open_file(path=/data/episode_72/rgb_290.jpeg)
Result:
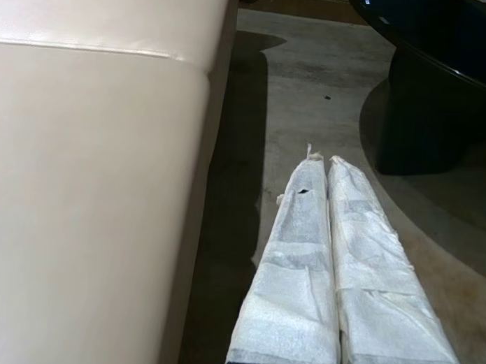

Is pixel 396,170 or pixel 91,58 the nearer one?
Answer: pixel 91,58
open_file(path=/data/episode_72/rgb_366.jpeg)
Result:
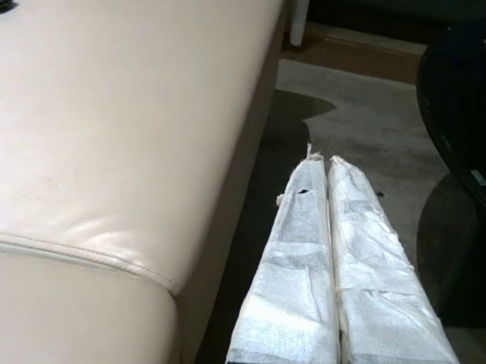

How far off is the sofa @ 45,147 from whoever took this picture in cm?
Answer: 48.1cm
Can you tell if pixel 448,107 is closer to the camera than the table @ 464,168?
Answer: no
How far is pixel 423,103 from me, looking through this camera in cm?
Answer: 61.8cm
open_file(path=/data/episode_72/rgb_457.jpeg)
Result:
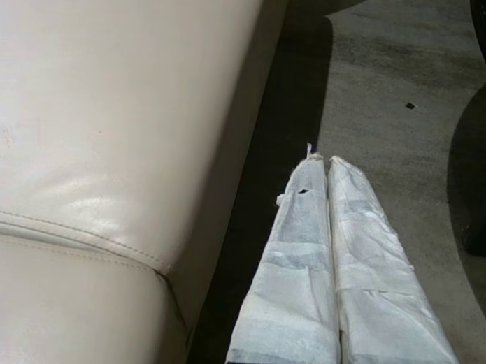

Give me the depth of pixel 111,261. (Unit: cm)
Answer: 31.7cm
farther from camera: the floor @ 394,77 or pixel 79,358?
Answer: the floor @ 394,77
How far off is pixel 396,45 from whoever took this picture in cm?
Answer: 110.8cm
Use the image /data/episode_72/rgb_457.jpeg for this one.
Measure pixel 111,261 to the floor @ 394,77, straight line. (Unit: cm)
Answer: 90.4cm
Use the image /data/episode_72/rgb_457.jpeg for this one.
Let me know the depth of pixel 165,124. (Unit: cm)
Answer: 37.6cm
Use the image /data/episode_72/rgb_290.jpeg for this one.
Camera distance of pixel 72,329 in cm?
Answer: 32.9cm
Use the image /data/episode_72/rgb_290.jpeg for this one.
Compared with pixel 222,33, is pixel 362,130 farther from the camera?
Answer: yes
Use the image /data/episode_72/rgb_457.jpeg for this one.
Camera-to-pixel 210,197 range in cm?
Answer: 39.2cm
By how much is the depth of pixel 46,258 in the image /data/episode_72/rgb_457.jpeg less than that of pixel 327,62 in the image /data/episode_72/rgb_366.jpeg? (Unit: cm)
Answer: 130.7cm
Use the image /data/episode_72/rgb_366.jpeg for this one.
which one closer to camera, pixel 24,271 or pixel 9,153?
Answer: pixel 24,271
